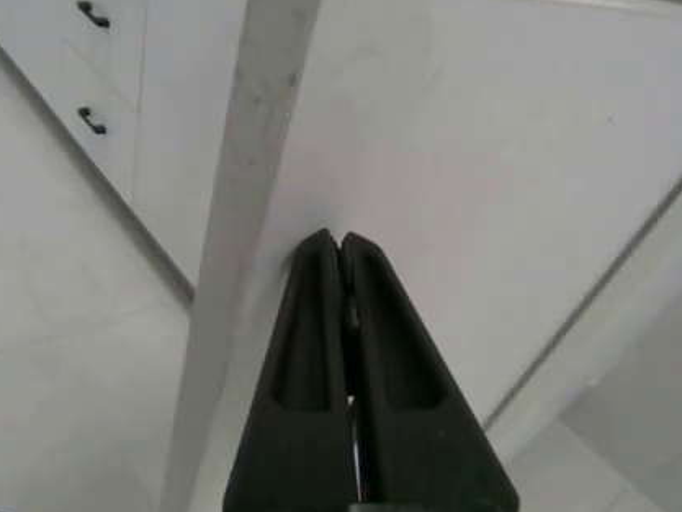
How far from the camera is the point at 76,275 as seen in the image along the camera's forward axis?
3.098 feet

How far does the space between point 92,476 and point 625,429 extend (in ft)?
3.065

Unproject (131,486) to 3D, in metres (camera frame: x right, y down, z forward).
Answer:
(-0.285, 0.314, 0.698)

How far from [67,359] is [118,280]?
18.6 centimetres

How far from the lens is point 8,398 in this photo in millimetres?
744

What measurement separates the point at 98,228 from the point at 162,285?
20.6 centimetres

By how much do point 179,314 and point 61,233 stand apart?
31.0 centimetres

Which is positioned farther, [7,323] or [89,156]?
[89,156]

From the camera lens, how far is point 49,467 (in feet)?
2.262

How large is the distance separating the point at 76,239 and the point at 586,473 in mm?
1045

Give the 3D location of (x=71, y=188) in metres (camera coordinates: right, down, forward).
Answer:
(-0.583, -0.145, 1.108)

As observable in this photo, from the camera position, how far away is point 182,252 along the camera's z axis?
104.3 centimetres

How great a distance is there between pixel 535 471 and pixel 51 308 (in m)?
0.894

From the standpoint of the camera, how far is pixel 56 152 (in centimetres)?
118.2

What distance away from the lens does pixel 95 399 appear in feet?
2.550

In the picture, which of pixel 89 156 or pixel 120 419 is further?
pixel 89 156

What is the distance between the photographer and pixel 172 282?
98.4 centimetres

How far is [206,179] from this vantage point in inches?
35.51

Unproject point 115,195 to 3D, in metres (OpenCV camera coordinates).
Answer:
(-0.491, -0.131, 1.124)

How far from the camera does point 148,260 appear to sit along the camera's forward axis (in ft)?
3.306
